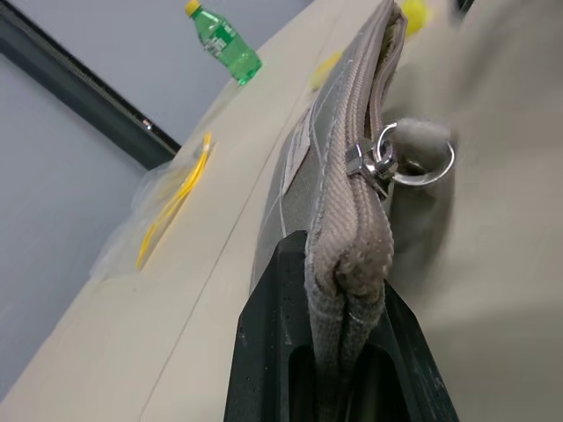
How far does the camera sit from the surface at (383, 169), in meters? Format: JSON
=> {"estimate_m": 0.07}
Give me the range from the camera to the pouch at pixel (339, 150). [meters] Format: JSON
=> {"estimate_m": 0.08}
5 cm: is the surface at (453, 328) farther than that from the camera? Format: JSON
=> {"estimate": true}
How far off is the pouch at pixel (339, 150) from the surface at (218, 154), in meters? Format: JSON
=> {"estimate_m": 0.42}
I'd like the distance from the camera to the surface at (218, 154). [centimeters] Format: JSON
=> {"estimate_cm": 49}
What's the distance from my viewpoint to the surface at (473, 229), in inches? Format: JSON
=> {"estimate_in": 5}
